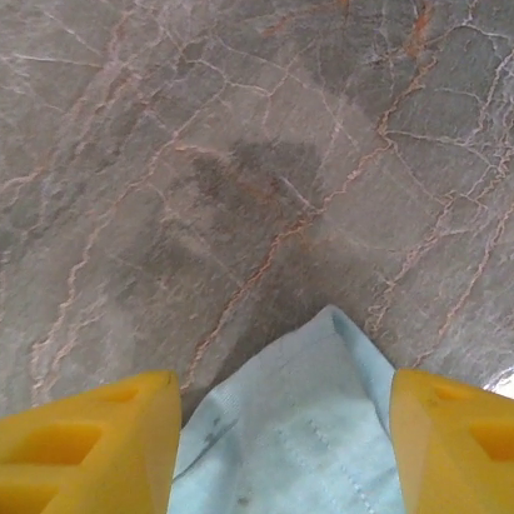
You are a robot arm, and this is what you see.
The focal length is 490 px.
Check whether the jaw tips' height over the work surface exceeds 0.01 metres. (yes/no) Yes
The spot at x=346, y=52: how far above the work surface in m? ~0.000 metres
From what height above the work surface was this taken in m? ~0.118 metres
